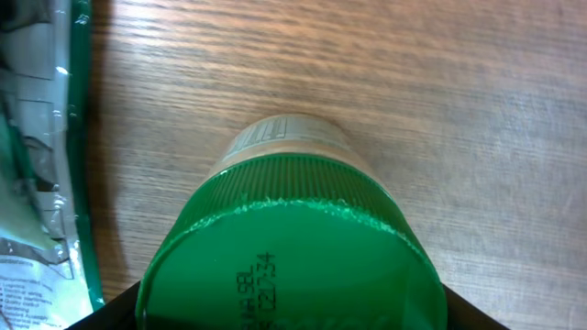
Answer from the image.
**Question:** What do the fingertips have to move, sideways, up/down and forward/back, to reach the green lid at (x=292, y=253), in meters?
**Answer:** Right 0.001 m, up 0.029 m, back 0.024 m.

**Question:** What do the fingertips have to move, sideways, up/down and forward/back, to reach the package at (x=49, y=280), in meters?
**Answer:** Left 0.122 m, down 0.044 m, forward 0.038 m.

